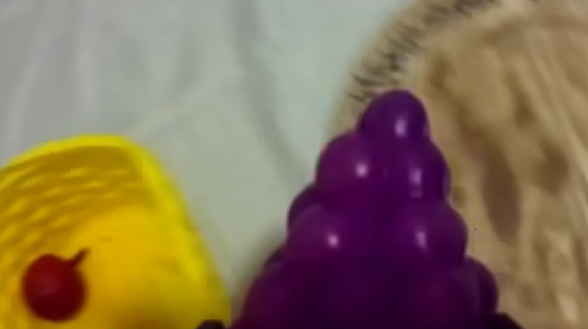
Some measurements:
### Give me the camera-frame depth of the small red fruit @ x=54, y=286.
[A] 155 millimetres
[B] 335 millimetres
B

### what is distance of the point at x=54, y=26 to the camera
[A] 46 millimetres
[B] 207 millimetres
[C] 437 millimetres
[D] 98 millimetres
C

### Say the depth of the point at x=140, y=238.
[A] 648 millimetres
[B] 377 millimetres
B

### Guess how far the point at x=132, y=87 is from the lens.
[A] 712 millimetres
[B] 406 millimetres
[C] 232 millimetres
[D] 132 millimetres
B

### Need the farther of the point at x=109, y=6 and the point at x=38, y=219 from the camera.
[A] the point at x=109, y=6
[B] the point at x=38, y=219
A

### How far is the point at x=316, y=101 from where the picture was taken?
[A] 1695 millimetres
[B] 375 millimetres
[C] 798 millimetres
B

